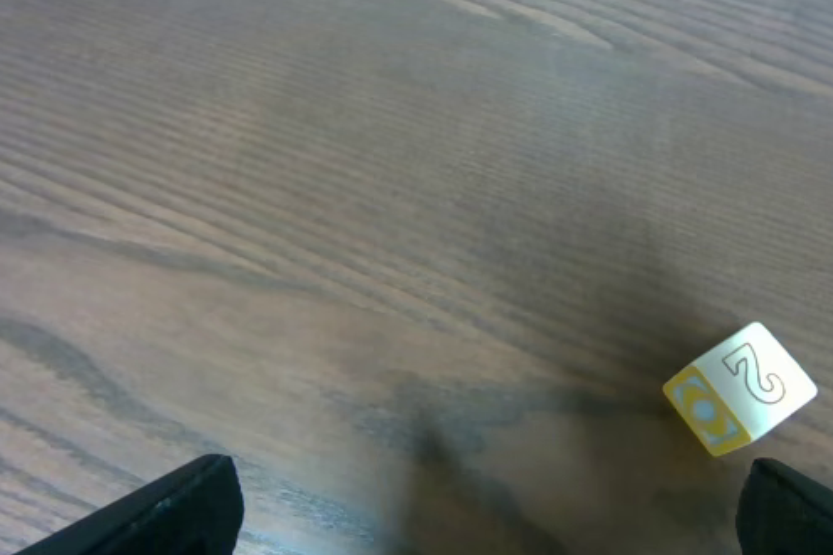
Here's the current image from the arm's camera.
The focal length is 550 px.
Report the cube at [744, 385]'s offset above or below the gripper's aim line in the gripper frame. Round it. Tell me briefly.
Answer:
Go 0.03m down.
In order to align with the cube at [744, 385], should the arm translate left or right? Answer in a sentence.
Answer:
Compared with the jaws, the cube at [744, 385] is off to the right.
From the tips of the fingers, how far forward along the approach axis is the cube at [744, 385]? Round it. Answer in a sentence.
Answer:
For the fingertips to be even with the cube at [744, 385], the arm must advance 0.07m.
